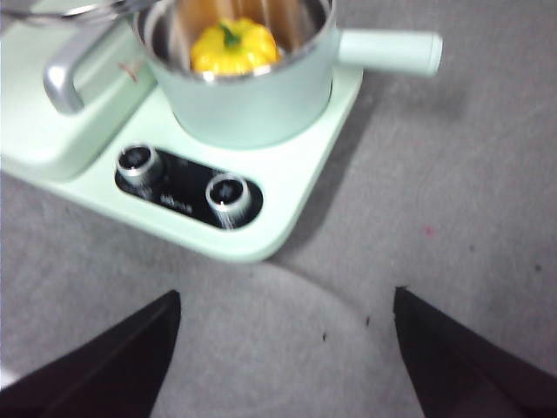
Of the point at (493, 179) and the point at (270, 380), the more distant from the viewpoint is the point at (493, 179).
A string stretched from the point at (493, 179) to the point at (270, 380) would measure 0.27 meters.
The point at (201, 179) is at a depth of 0.33 meters.
